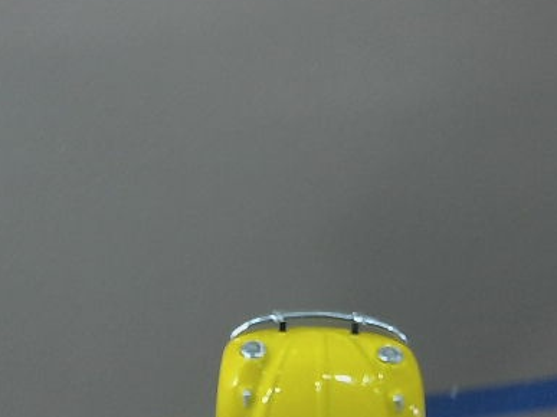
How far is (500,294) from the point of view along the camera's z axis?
0.746 ft

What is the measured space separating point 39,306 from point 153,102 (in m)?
0.08

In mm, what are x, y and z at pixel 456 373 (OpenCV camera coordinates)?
(59, 54, 220)

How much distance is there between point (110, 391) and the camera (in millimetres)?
213

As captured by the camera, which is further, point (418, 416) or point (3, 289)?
point (3, 289)

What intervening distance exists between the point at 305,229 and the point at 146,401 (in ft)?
0.26

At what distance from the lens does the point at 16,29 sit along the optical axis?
24.3 cm

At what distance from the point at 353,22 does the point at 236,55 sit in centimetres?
4.5

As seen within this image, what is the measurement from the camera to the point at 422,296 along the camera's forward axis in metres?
0.23

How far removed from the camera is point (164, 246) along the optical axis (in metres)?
0.23

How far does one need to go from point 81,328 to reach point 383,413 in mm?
117

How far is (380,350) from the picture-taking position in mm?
153

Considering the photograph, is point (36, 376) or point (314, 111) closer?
point (36, 376)

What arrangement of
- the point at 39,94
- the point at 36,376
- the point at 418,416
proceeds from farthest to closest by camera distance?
the point at 39,94 → the point at 36,376 → the point at 418,416

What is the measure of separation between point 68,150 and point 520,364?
17.0cm

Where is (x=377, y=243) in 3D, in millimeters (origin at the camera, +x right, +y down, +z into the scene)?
(34, 12, 230)

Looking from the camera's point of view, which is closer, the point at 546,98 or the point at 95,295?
the point at 95,295

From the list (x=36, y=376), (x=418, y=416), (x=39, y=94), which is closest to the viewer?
(x=418, y=416)

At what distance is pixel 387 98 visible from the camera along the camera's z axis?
24.3 centimetres

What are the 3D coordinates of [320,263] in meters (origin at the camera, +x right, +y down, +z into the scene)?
(0.014, 0.019, 0.227)

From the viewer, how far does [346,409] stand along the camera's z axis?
0.450 ft

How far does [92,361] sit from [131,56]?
0.356 feet

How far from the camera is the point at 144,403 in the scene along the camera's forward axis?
21.3cm
